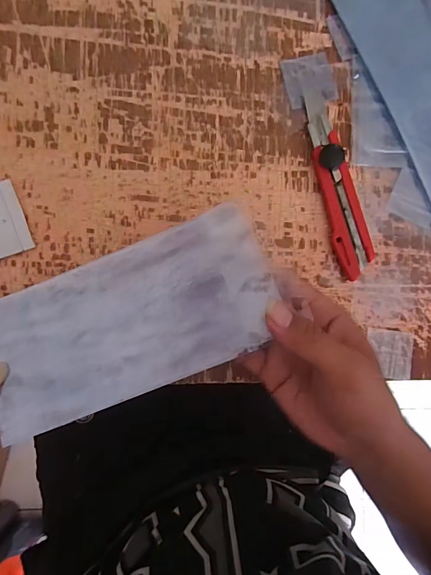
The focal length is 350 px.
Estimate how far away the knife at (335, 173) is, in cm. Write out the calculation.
Opposite edges: (305, 90), (359, 276)
Physical size parallel to the image plane ≈ 17.6 cm
Size in the image = √((359 - 305)² + (276 - 90)²) = 194 px
Depth = focal length × physical size / size in the image = 350 × 17.6 / 194 = 31.8 cm
